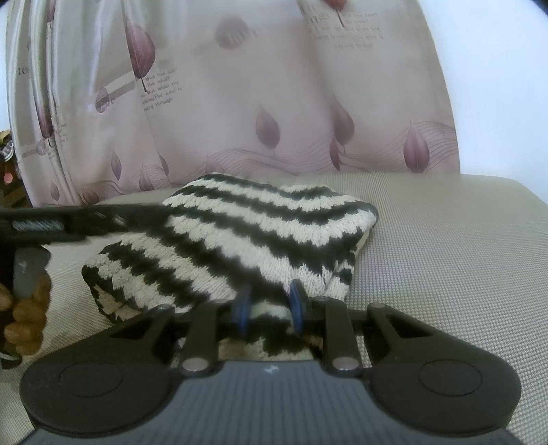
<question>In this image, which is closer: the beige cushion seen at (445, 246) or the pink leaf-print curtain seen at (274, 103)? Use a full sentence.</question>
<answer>Between the beige cushion seen at (445, 246) and the pink leaf-print curtain seen at (274, 103), the one more in the foreground is the beige cushion.</answer>
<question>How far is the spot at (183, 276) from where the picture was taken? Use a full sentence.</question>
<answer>The spot at (183, 276) lies at roughly 160 millimetres from the camera.</answer>
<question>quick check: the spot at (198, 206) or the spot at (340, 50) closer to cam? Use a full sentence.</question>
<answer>Weighing the spot at (198, 206) against the spot at (340, 50) for camera distance, the nearer is the spot at (198, 206).</answer>
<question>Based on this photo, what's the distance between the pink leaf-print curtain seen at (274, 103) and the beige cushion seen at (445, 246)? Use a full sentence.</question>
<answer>The Euclidean distance from the pink leaf-print curtain seen at (274, 103) to the beige cushion seen at (445, 246) measures 409 millimetres.</answer>
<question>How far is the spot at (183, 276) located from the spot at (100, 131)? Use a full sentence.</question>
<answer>Measured in 3D, the distance from the spot at (183, 276) to the spot at (100, 131) is 751 millimetres.</answer>
